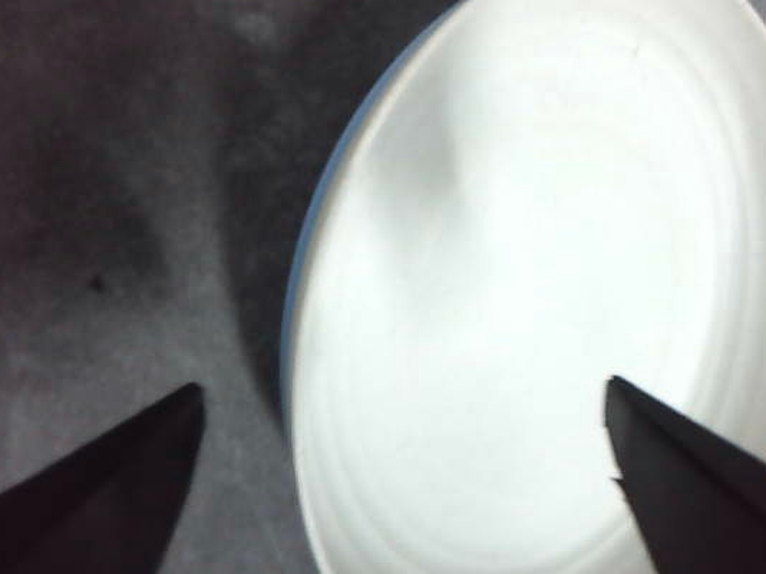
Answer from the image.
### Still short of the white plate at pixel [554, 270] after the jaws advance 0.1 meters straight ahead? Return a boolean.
False

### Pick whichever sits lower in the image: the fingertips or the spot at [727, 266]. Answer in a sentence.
The fingertips are lower in the image.

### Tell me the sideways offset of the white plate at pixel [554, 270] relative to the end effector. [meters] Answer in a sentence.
The horizontal offset in the image from the tool tip to the white plate at pixel [554, 270] is 0.04 meters right.

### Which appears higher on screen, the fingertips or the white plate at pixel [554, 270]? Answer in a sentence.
In the photo, the white plate at pixel [554, 270] appears higher than the fingertips.

